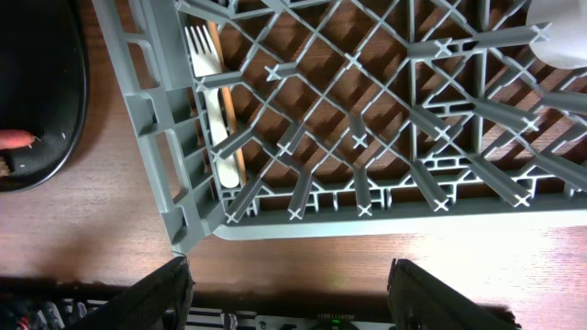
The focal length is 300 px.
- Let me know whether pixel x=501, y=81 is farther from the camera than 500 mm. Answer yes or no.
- No
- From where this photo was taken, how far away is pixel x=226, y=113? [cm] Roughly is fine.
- 30 cm
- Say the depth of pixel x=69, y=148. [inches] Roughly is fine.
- 14 in
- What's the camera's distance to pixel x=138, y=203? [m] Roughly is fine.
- 0.38 m
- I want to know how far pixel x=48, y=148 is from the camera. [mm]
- 370 mm
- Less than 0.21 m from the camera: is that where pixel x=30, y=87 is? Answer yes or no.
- No
